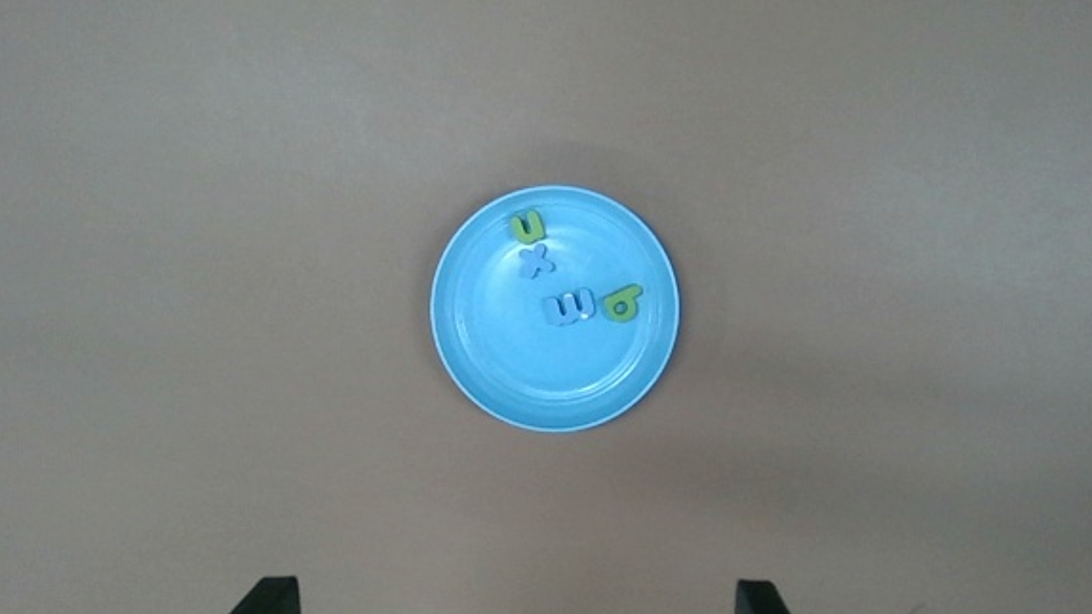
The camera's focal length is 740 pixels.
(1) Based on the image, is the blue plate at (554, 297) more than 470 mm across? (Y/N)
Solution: N
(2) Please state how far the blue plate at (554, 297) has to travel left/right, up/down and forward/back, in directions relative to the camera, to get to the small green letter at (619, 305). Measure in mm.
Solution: 53 to the right / 6 down / 3 back
